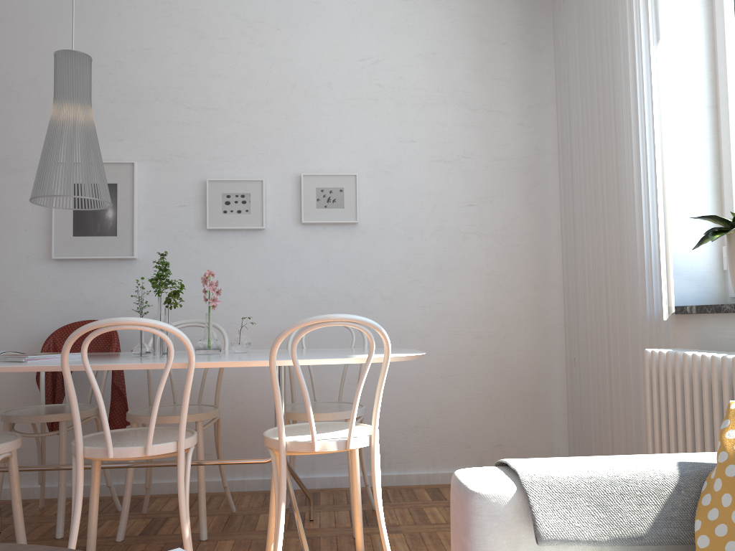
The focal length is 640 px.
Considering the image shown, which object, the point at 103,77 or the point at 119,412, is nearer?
the point at 119,412

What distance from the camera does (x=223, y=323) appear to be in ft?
11.4

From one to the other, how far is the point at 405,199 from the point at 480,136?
1.85 ft

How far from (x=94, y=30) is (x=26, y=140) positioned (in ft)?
2.33

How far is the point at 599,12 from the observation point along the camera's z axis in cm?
292

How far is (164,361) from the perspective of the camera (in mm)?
2148

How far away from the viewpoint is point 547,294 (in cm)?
360

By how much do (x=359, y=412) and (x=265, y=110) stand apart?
1.80m

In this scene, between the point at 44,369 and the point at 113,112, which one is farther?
the point at 113,112

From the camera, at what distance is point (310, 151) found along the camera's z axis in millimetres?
3548

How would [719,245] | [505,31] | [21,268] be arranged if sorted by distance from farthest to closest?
[505,31] > [21,268] > [719,245]

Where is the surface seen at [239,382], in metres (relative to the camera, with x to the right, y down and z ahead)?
(-0.69, 0.52, 3.45)

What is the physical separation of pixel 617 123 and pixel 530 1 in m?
1.33

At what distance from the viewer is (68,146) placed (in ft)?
8.41

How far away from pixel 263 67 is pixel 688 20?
2.13 m

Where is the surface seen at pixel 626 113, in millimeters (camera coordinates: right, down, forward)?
(1093, -729, 2681)

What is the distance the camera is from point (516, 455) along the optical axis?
354 centimetres

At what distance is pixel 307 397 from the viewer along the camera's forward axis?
1.99 m

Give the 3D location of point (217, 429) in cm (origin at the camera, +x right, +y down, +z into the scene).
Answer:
(-70, 67, 298)

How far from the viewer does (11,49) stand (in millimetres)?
3456

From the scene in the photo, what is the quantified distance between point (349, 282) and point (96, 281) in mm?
1359

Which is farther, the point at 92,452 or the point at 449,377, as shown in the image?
the point at 449,377

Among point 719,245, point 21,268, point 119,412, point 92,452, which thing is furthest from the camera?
point 21,268
